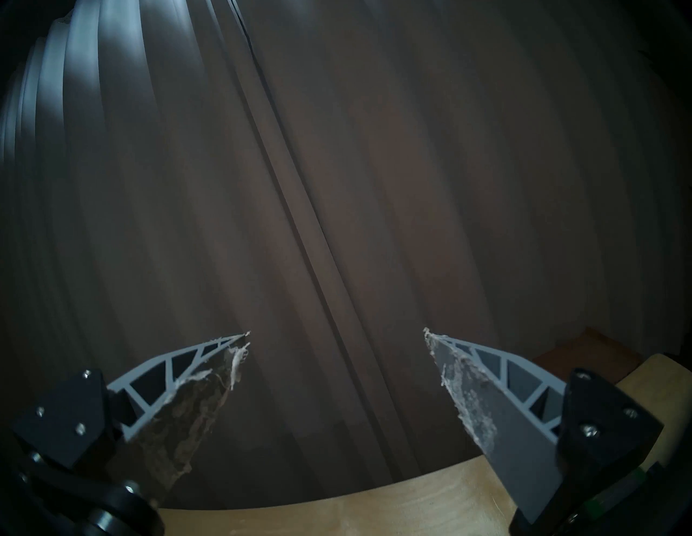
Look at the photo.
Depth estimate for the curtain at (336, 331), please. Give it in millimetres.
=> 800 mm
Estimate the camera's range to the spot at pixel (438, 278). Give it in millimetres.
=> 797 mm
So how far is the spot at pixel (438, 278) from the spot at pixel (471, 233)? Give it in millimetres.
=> 175 mm
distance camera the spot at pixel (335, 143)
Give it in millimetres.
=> 744 mm
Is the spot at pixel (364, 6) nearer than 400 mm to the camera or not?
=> no
